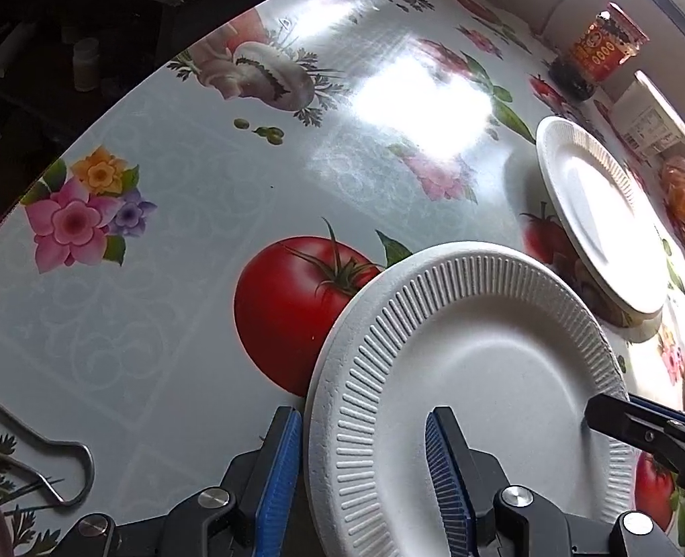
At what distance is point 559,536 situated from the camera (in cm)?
5.8

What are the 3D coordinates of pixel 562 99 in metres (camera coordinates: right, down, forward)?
(0.250, -0.214, 0.397)

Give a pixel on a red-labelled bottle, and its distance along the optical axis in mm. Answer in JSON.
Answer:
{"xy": [605, 45], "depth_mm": 356}

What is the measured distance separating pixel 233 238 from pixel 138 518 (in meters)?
0.107

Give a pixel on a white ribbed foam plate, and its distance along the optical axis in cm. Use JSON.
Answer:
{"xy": [471, 361], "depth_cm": 16.2}

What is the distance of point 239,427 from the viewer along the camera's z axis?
0.126m

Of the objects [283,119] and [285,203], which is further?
[283,119]

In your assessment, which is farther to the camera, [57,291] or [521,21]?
[521,21]

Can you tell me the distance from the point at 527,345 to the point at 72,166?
21.5 cm

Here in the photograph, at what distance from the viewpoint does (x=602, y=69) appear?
0.381m

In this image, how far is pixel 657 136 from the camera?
408 mm

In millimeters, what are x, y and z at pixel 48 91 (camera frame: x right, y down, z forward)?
(-449, -296, 466)

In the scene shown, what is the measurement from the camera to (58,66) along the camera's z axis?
0.487 metres

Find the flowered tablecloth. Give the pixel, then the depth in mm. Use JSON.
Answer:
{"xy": [175, 240], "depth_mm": 148}

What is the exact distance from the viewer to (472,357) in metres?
0.163

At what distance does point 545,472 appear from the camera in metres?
0.154

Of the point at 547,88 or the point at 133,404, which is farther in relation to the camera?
the point at 547,88

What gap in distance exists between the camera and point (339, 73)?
236mm

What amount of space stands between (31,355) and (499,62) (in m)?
0.442
